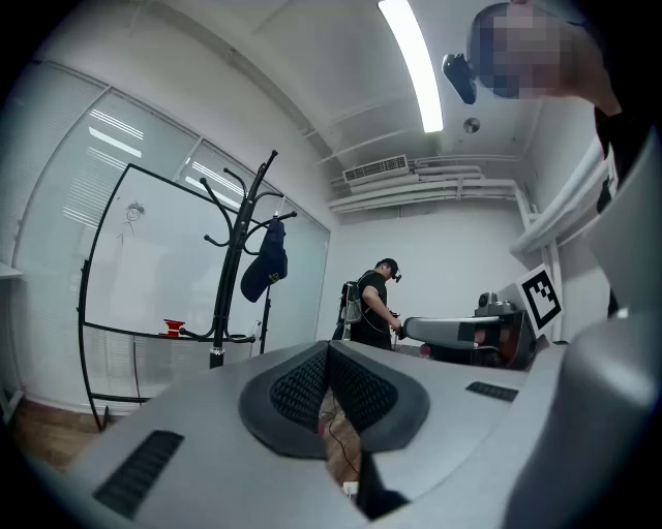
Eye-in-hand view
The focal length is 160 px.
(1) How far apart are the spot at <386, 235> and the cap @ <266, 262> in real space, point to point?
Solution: Around 2.2m.
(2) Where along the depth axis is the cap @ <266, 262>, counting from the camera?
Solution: Around 0.4m.
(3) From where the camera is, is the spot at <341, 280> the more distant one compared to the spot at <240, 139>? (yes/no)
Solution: Yes.
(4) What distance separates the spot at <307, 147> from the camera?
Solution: Around 2.0m.
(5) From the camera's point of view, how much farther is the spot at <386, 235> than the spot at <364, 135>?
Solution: Around 0.6m.
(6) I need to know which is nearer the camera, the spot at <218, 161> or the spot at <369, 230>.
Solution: The spot at <218, 161>.
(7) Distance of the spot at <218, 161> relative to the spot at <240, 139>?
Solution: Around 0.4m.
